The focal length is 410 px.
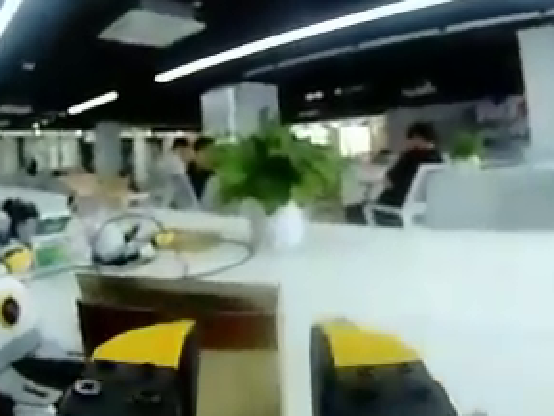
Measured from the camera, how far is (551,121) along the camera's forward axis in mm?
4217

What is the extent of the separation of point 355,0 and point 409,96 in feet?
5.459

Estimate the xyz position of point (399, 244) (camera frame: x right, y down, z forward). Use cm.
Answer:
(31.6, 10.0, 102.1)

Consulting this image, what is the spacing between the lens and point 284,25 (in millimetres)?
4352

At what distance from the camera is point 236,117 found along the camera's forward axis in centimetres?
513.3

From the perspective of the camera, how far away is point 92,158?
5.094 meters

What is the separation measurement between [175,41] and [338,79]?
89.24 inches

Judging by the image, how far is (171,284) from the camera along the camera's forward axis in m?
0.232

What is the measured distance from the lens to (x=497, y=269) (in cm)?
70.3

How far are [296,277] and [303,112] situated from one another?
4948mm

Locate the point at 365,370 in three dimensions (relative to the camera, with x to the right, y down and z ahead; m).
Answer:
(0.021, 0.039, 0.091)

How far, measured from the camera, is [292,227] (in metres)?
1.060

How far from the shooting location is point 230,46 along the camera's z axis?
4.718 meters

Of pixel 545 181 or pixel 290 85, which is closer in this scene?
pixel 545 181

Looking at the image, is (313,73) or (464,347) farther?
(313,73)

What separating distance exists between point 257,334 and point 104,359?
13.9 cm

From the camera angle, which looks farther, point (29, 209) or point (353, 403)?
point (29, 209)
